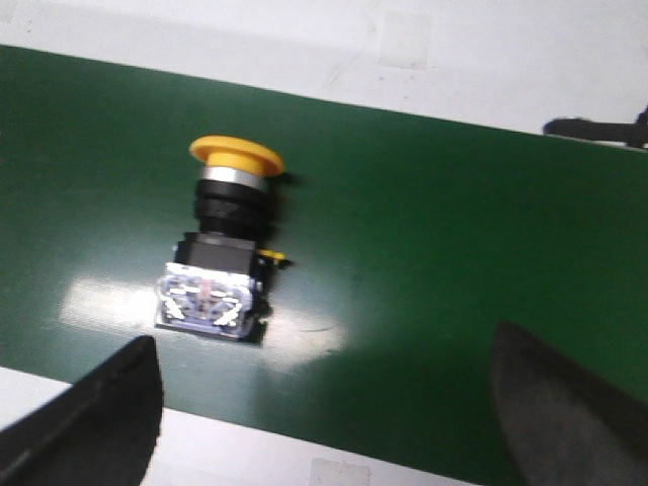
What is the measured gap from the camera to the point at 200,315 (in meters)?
0.19

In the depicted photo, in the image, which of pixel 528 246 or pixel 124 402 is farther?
pixel 528 246

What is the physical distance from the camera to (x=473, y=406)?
19.8 cm

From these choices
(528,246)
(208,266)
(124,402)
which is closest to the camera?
(124,402)

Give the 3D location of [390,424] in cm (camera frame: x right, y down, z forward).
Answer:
(2.5, 7.6, 19.7)

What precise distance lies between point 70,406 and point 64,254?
15.3cm

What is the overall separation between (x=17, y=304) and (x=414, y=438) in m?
0.17

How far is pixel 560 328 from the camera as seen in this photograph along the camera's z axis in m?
0.20

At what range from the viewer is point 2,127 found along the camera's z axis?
0.762ft

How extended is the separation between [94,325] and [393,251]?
5.12 inches

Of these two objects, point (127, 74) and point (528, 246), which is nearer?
point (528, 246)

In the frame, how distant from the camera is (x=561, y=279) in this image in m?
0.21

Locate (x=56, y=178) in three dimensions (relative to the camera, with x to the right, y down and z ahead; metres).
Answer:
(-0.123, -0.024, 0.226)

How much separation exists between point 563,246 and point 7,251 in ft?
0.79

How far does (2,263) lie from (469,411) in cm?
20.6

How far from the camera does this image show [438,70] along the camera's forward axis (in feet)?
1.02

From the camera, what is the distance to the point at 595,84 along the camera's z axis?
306 mm

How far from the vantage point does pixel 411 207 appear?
0.22 metres

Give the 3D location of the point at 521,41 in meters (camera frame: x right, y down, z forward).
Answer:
(0.123, -0.122, 0.317)

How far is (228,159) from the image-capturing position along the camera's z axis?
0.20 m

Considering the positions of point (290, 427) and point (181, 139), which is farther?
point (181, 139)

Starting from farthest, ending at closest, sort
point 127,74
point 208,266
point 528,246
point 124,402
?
point 127,74, point 528,246, point 208,266, point 124,402

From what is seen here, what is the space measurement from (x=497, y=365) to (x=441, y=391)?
0.306 ft
